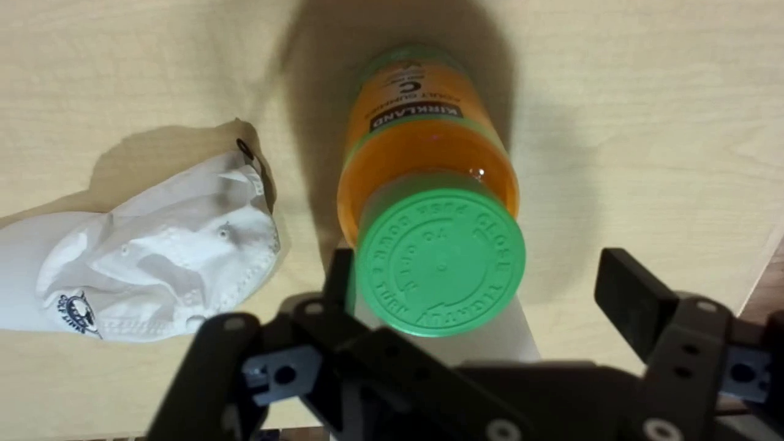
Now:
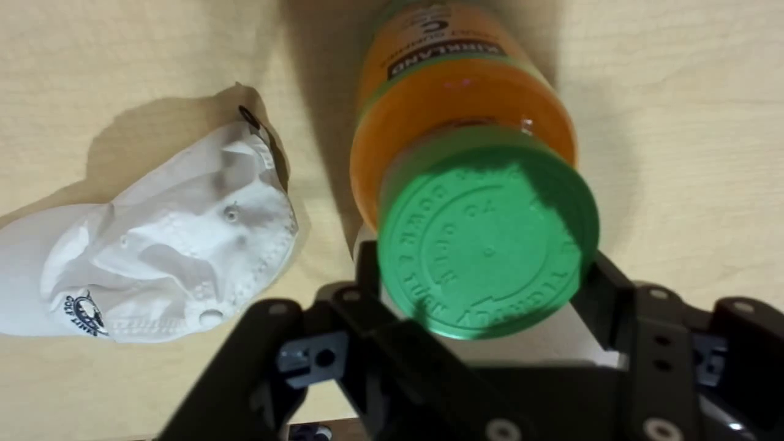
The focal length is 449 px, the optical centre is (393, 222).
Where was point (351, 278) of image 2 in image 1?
[320, 290]
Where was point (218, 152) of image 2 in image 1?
[215, 177]
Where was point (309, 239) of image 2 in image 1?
[289, 257]
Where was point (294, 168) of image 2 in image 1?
[280, 194]
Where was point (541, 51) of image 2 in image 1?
[498, 114]
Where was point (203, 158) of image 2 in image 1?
[201, 182]
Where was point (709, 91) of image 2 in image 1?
[635, 157]
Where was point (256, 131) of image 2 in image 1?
[250, 161]
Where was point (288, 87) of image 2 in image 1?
[281, 125]
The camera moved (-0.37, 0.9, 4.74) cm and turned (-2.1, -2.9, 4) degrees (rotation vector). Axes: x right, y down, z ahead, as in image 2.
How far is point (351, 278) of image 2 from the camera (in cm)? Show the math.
Same point in image 1: (320, 290)
Lens distortion: small
Without the rotation = (320, 290) rotated by (2.1, 2.9, -4) degrees = (348, 277)
Shift in x = 348 - 351 = -3 px, too small to triangulate
Depth ≈ 41.5 cm
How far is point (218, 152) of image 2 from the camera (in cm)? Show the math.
Same point in image 1: (215, 177)
Lens distortion: small
Without the rotation = (215, 177) rotated by (2.1, 2.9, -4) degrees = (237, 173)
Shift in y = 173 - 152 = 21 px
Pixels from centre = 173 - 222 = -49 px
Depth = (focal length × move down - pixels from centre × move ahead) / shift = (449 × 0.9 - (-49) × 4.74) / 21 = (404.1 - (-232.26)) / 21 = 636.36 / 21 = 30.3 cm
